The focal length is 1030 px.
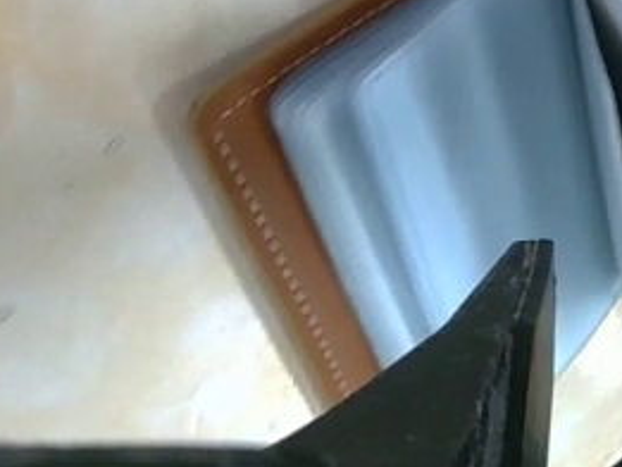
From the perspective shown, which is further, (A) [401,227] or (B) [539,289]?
(A) [401,227]

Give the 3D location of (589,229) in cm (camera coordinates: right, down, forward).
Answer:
(5.6, 0.0, 20.4)

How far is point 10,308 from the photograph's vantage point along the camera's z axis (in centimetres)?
16.7

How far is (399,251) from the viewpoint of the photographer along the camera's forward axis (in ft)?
0.582

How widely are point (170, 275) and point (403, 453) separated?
0.104m

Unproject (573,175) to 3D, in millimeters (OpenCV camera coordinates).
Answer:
(50, -11, 194)

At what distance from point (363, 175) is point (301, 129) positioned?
0.044 feet

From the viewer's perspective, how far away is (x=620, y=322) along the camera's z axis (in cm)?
25.2

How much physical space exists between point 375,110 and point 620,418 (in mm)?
147

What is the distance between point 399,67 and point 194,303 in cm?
5.3

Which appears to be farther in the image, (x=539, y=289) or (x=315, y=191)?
(x=315, y=191)

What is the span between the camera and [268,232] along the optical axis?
177mm

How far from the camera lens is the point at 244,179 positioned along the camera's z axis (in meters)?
0.171

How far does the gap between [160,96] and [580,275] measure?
0.314 feet

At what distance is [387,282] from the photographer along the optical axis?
180mm

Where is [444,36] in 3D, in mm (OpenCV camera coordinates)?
(21, -32, 166)

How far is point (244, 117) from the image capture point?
0.167 m

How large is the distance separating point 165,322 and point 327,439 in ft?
0.333

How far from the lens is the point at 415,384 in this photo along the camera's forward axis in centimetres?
9.4

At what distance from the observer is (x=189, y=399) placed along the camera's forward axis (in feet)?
0.628
